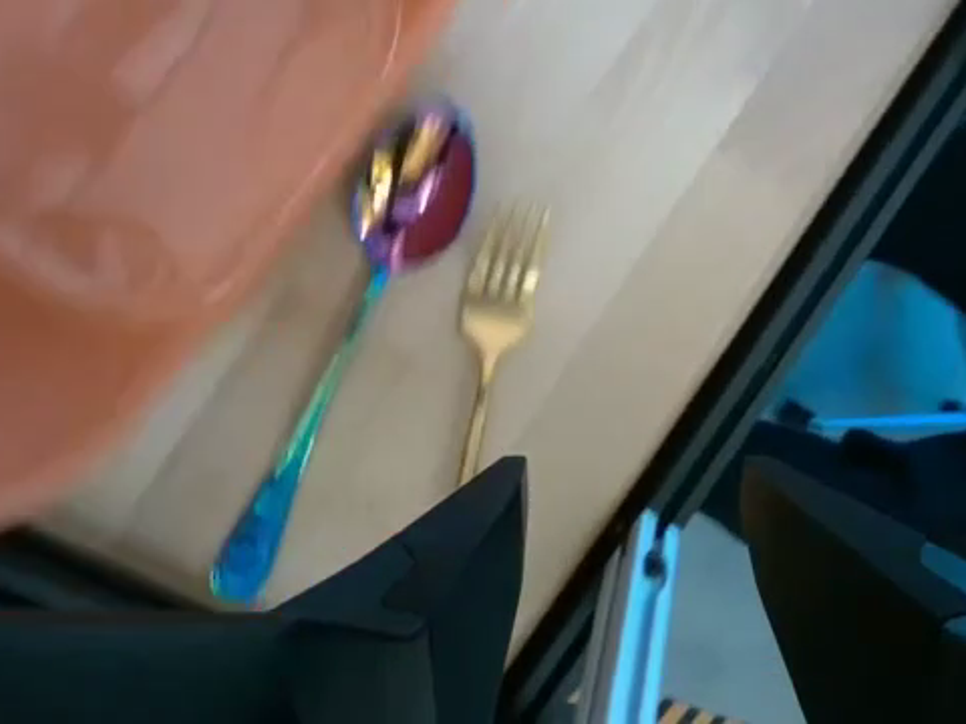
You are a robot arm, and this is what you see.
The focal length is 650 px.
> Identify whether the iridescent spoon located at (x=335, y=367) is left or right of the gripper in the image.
left
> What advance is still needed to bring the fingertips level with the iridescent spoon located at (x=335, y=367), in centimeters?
10.7 cm
